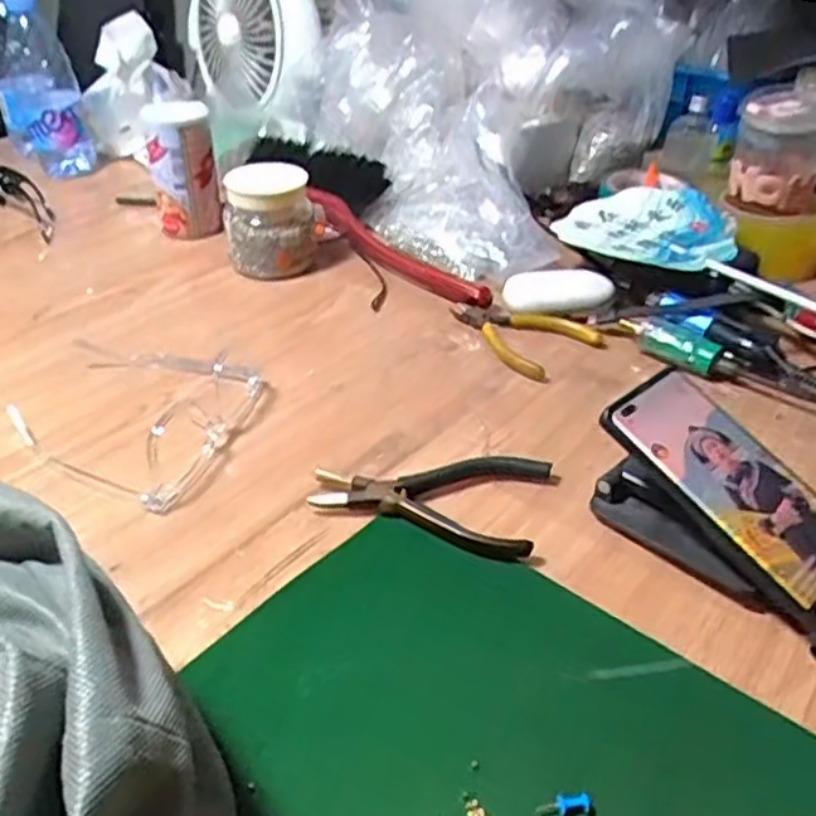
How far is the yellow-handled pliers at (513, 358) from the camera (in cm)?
64.0
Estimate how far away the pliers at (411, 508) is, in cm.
47.9
